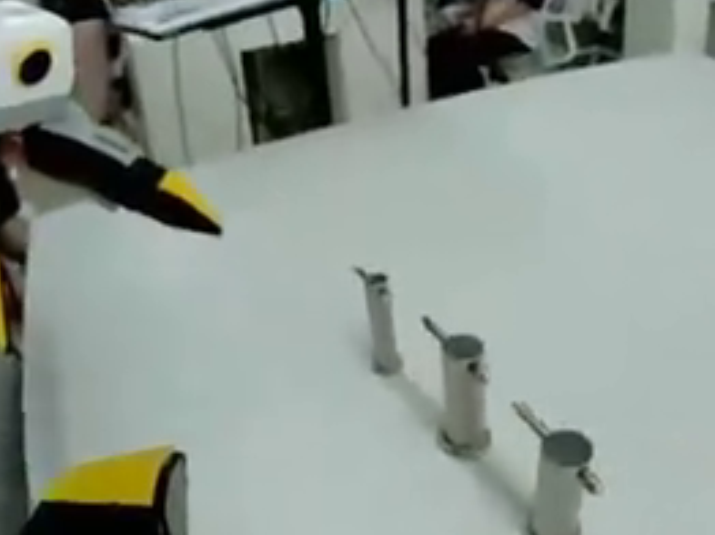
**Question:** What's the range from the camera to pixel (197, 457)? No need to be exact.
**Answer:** I'd estimate 29 centimeters.

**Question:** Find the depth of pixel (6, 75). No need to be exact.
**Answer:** Roughly 25 centimeters.

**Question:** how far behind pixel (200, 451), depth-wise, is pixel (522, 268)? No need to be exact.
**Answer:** 11 centimeters.

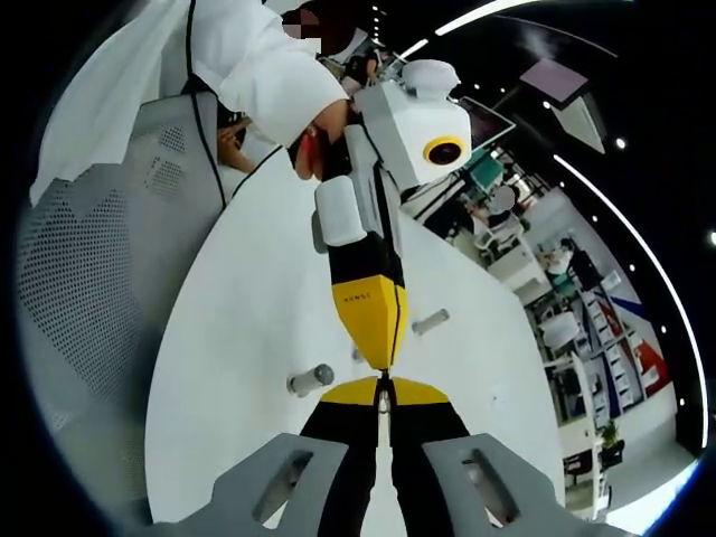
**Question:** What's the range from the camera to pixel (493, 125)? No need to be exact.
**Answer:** I'd estimate 55 centimeters.

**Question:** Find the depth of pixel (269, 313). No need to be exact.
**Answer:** Roughly 25 centimeters.

